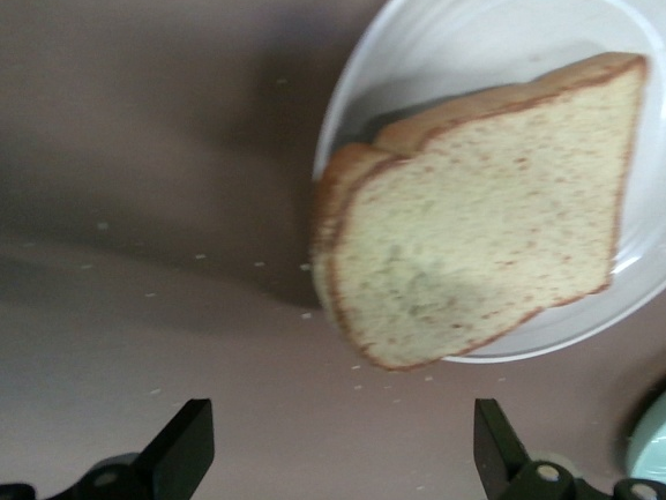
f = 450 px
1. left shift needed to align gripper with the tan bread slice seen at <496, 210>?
No
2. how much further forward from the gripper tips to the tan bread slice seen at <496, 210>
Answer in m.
0.014
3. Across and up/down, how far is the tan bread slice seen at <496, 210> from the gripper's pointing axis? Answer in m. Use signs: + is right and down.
0.058, -0.072
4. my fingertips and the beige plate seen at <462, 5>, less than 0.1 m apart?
No
